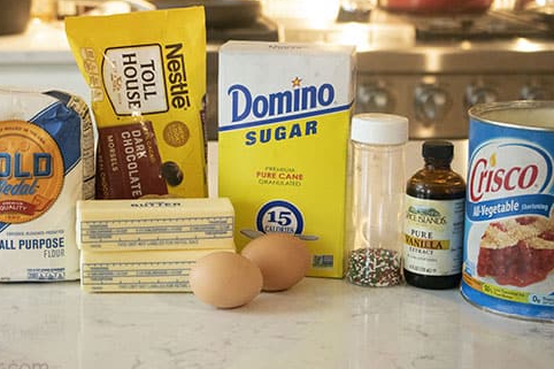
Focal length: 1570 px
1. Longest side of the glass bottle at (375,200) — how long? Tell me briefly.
Somewhere around 0.14 m.
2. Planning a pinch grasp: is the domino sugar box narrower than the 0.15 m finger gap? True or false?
true
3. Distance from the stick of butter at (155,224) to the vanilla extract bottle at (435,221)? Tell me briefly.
They're about 0.22 m apart.
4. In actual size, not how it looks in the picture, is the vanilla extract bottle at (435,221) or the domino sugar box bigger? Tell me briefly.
Probably the domino sugar box.
